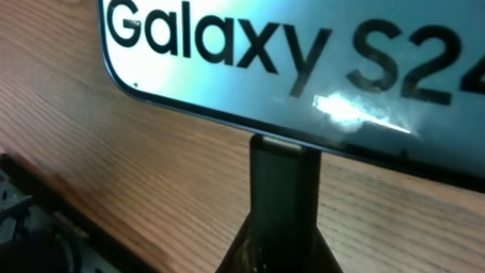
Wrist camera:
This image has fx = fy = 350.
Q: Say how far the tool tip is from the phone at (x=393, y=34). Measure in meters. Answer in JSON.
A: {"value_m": 0.069}
